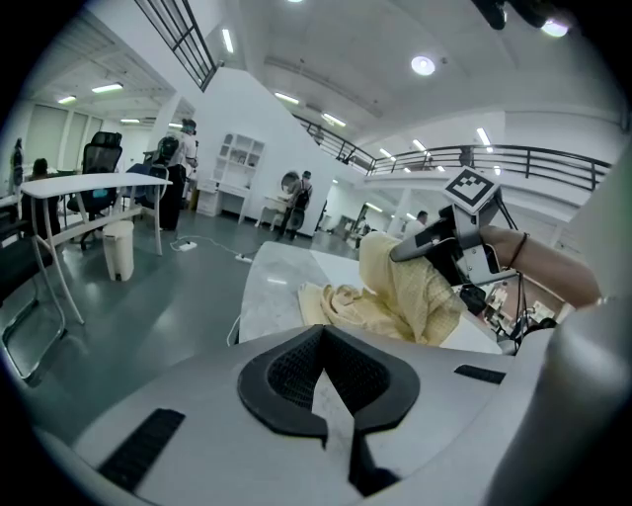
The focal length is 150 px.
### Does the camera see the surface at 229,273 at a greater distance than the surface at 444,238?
yes

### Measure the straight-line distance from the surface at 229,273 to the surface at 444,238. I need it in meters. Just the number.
1.68

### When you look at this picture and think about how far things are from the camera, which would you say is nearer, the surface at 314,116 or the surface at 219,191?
surface at 219,191

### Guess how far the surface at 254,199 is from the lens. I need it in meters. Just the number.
3.38

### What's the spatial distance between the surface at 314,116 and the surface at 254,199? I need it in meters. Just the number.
6.58

